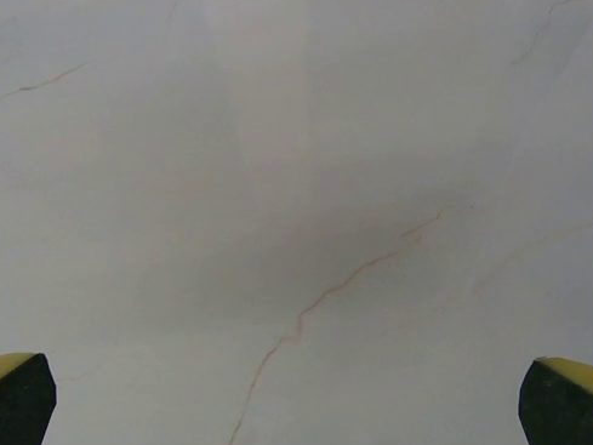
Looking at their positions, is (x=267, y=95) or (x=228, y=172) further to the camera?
(x=267, y=95)

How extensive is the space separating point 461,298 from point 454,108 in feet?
0.413

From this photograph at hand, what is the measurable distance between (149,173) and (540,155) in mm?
238

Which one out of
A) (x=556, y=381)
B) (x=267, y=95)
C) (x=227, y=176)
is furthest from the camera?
(x=267, y=95)

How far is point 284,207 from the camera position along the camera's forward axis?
281mm

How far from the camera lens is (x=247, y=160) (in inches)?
11.63

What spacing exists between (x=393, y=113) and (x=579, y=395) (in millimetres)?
248

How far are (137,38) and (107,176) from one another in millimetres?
119

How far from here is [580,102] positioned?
30.5cm

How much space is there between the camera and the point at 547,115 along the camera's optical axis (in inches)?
11.88

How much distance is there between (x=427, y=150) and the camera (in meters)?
0.293

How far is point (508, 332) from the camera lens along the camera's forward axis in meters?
0.246

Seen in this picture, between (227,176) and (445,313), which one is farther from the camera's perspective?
(227,176)

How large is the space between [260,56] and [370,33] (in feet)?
0.264

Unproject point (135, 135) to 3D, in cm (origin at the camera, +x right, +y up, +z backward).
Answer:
(-10.6, 5.7, -30.7)

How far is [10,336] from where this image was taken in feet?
0.831

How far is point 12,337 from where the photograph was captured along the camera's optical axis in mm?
253

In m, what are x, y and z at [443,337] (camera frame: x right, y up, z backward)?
(0.074, -0.058, -0.246)

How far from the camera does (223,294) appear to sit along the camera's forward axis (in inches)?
10.22

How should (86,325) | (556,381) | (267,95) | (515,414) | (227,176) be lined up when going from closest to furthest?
(556,381) → (515,414) → (86,325) → (227,176) → (267,95)

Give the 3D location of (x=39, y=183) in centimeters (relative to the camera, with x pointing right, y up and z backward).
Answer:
(-16.3, 2.5, -29.4)

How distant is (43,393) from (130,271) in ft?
0.596

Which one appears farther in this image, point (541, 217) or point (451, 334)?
point (541, 217)
